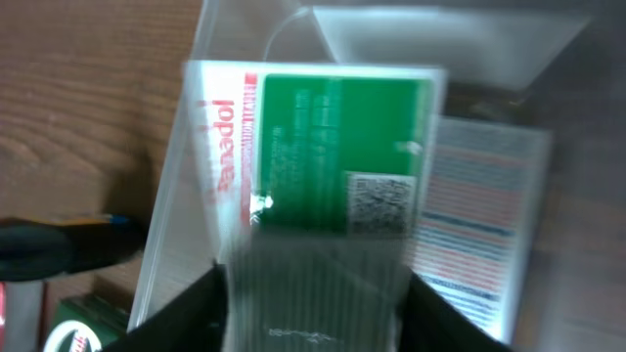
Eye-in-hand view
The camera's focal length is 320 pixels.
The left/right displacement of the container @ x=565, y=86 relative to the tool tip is 12.2 centimetres to the right.
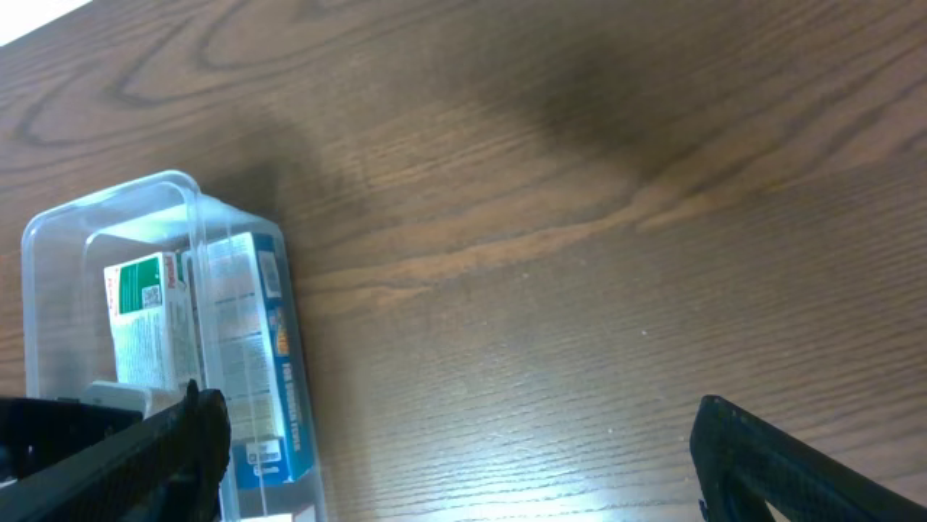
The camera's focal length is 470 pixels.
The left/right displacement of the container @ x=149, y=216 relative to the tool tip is 18.2 centimetres to the left.
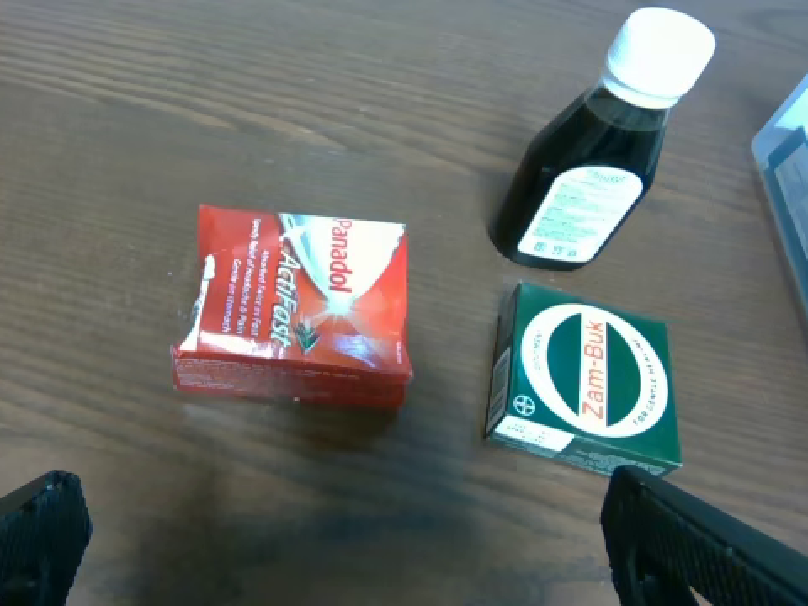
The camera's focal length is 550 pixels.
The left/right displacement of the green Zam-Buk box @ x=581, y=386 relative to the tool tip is 9.1 centimetres to the right.
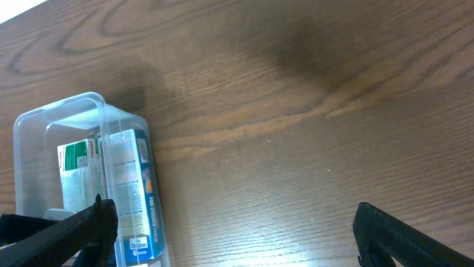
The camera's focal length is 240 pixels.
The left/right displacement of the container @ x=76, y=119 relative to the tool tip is 19.4 centimetres to the left.
